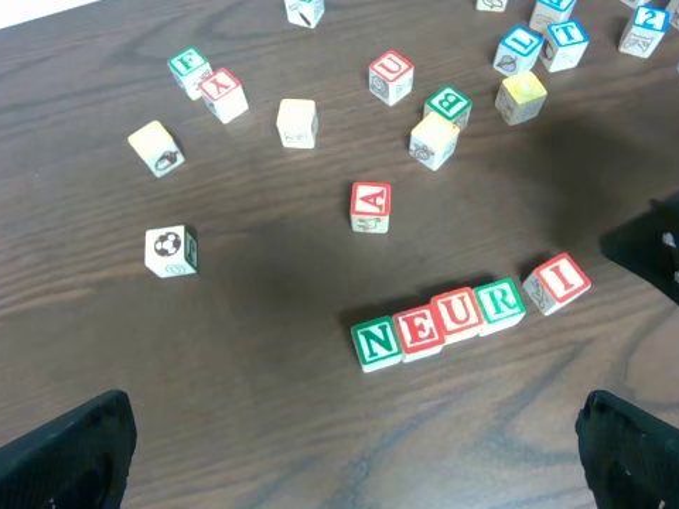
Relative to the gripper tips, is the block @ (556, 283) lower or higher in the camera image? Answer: higher
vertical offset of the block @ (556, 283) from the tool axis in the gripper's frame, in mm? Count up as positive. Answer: -89
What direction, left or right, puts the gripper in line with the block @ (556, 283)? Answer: right
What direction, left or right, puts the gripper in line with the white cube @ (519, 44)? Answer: right
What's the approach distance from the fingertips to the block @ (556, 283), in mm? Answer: 212
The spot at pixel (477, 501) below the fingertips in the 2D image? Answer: yes
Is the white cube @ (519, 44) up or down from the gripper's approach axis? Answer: up
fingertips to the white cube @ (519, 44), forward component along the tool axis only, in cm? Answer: 38.7
